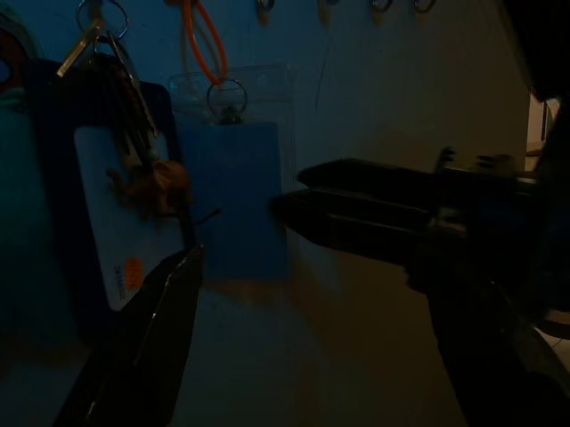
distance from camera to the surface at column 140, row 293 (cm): 7.9
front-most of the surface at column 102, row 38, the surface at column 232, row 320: surface at column 102, row 38
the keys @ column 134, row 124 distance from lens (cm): 13.3
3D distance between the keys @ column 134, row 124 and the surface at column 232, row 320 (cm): 13.5
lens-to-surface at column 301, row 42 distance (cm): 21.0
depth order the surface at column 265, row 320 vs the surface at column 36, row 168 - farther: surface at column 265, row 320
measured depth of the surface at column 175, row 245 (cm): 16.3
